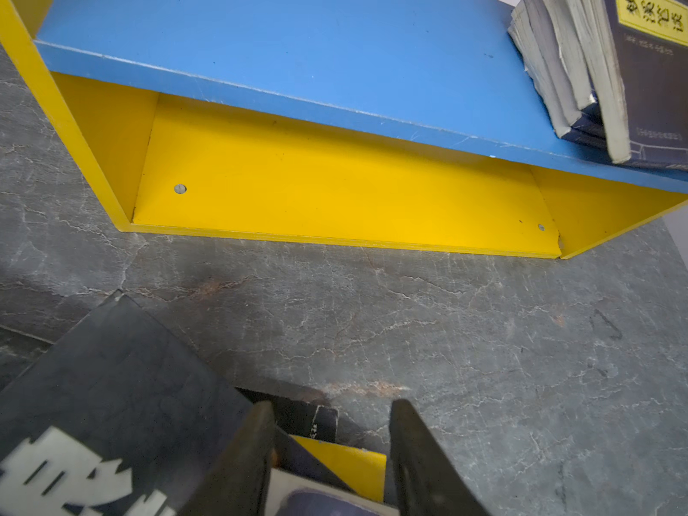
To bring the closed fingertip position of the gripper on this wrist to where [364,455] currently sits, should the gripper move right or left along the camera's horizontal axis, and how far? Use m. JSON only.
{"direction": "right", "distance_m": 0.020}

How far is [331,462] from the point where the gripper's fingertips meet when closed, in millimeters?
124

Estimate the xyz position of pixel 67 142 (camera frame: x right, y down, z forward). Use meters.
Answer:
(-0.152, -0.059, 0.149)

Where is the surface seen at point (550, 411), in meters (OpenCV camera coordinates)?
(0.201, 0.140, 0.298)

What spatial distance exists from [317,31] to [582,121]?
0.190 m

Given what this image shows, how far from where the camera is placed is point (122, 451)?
0.125 m

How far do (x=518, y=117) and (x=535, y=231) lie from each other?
21.8 centimetres

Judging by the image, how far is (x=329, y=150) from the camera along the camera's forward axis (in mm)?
321

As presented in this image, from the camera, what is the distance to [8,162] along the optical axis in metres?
0.217

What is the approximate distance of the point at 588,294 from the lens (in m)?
0.391

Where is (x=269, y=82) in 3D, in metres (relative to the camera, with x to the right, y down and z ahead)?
(-0.038, -0.083, 0.142)

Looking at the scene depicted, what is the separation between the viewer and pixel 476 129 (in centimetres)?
18.9

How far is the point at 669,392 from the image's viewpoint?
36.7cm

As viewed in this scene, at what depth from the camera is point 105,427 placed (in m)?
0.123

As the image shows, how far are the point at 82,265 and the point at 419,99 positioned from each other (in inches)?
10.43

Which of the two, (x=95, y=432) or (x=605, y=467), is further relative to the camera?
(x=605, y=467)

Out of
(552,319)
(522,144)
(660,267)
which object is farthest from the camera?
(660,267)

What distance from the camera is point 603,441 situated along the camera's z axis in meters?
0.305

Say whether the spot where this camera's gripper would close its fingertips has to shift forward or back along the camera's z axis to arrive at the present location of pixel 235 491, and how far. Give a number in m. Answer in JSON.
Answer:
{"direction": "back", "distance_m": 0.034}

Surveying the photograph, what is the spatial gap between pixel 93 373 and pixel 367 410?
7.34 inches

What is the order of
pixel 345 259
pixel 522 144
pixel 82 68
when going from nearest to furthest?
pixel 82 68 < pixel 522 144 < pixel 345 259

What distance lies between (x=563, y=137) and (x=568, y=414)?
0.251 meters

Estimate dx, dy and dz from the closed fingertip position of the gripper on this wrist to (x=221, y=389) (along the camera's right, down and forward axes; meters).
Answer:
(-0.058, 0.015, 0.055)

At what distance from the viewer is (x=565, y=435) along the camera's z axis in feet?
0.960

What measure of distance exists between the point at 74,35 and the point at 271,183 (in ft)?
0.558

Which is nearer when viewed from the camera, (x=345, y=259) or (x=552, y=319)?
(x=345, y=259)

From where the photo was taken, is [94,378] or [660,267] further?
[660,267]
